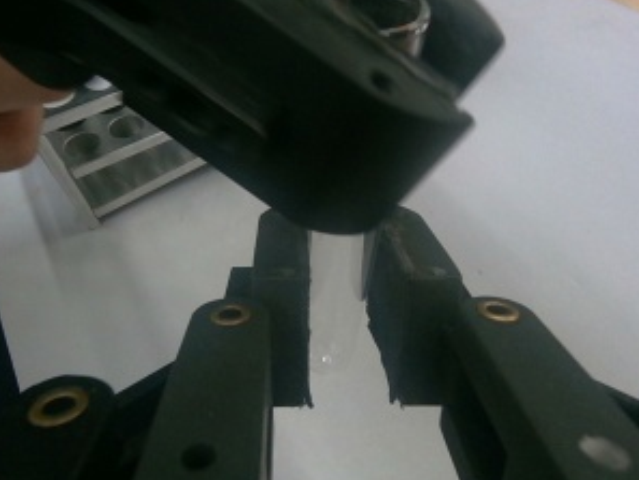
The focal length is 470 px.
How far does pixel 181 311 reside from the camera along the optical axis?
0.735ft

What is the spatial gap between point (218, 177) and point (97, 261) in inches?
3.27

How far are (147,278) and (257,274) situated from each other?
0.176 metres

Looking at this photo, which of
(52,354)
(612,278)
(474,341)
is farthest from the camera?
(612,278)

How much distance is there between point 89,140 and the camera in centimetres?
23.8

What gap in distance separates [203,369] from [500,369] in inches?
1.52

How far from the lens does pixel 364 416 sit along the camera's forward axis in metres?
0.193

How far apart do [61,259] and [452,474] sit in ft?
0.706

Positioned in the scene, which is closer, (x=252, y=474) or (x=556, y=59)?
(x=252, y=474)

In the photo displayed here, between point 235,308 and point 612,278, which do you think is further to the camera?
point 612,278

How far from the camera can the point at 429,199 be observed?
26.6cm

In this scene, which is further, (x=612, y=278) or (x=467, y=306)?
(x=612, y=278)

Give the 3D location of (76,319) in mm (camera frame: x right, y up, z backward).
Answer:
(-118, -39, -222)

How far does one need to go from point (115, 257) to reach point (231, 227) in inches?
2.49

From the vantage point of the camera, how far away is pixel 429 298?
77 millimetres

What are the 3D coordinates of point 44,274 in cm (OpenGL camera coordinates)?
(-14.4, -1.8, -23.8)

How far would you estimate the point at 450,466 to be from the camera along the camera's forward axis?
18.2 centimetres

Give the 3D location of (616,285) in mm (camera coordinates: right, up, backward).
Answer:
(144, -22, -230)

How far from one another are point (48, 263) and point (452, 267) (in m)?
0.232

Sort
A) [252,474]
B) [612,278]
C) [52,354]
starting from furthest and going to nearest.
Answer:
[612,278]
[52,354]
[252,474]

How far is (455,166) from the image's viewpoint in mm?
282

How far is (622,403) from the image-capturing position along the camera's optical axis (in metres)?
0.066

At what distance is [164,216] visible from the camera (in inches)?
10.26
